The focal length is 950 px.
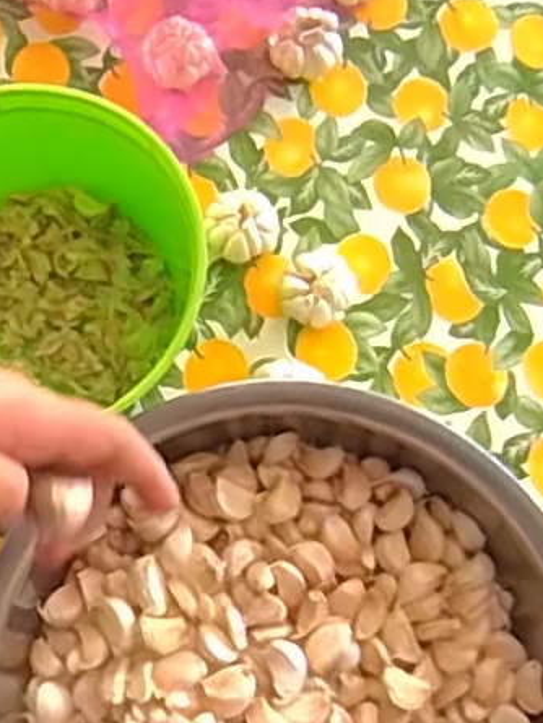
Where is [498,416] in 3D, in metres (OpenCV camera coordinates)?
(0.167, 0.040, 0.720)

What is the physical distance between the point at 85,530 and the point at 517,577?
0.356 metres

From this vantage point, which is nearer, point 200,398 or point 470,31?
point 200,398

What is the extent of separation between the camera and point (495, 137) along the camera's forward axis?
29.85 inches

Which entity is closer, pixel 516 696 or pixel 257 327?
pixel 516 696

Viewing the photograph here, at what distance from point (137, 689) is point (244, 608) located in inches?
3.14

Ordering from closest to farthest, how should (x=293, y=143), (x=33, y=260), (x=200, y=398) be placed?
(x=200, y=398) < (x=33, y=260) < (x=293, y=143)

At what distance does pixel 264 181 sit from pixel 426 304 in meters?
0.157

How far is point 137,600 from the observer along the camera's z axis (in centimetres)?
59.8

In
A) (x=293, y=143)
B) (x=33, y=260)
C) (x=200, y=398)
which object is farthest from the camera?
(x=293, y=143)

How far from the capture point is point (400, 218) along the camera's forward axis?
0.736 metres

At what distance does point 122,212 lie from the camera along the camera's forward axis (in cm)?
68.7

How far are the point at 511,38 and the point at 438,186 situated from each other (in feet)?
0.483

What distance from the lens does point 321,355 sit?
71.2 cm

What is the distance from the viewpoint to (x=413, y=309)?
28.69 inches

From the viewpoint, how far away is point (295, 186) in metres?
0.734

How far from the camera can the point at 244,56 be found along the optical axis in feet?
2.488

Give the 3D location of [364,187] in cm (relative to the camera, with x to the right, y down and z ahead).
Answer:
(7.3, -13.7, 74.0)

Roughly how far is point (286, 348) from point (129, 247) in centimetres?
13.9

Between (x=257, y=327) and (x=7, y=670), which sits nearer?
(x=7, y=670)

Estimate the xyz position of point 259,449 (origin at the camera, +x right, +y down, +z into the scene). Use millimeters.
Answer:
(-9, 58, 640)

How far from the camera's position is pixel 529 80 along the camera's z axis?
0.768m

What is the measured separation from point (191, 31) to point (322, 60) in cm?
10.5
